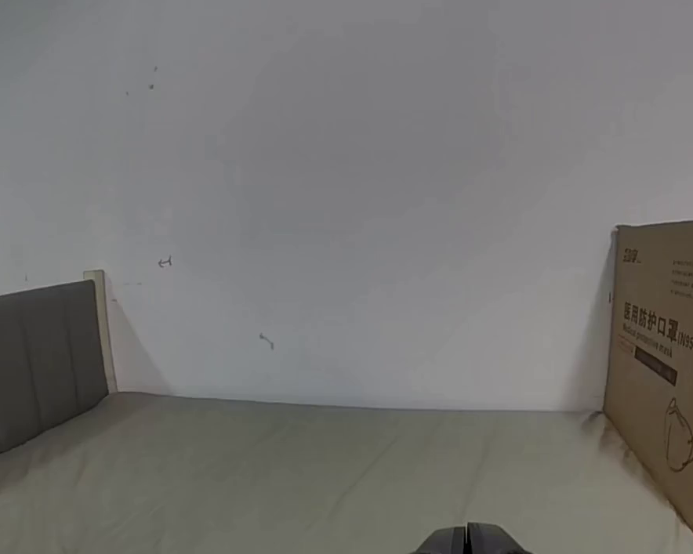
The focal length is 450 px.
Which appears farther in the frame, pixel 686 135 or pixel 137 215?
pixel 137 215

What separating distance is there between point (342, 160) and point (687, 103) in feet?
3.07

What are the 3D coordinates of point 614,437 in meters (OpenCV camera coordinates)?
(0.596, 0.362, 0.829)

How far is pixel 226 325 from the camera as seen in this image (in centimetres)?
126.8

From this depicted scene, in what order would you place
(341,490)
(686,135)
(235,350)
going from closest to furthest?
(341,490)
(686,135)
(235,350)

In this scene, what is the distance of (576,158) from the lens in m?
0.99

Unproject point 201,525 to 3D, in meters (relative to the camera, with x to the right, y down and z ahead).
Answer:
(-0.254, 0.378, 0.629)

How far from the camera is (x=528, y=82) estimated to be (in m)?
1.01

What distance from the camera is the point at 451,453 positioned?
843 mm

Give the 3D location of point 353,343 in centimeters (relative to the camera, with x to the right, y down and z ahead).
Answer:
(1.7, 17.4, 117.4)

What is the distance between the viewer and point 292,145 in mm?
1184

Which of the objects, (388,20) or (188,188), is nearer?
(388,20)

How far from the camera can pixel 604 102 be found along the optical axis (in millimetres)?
961

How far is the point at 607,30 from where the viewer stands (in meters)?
0.94

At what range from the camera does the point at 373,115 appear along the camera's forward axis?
3.685ft

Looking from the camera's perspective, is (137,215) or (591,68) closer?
(591,68)

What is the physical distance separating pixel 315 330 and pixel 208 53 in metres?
0.88

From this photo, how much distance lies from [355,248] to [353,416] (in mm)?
424

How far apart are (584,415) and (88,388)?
1440mm

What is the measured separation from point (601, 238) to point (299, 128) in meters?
0.84

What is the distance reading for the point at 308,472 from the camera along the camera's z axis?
0.80m

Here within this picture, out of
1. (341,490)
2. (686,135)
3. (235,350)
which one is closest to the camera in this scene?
(341,490)

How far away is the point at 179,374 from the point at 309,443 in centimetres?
58.4
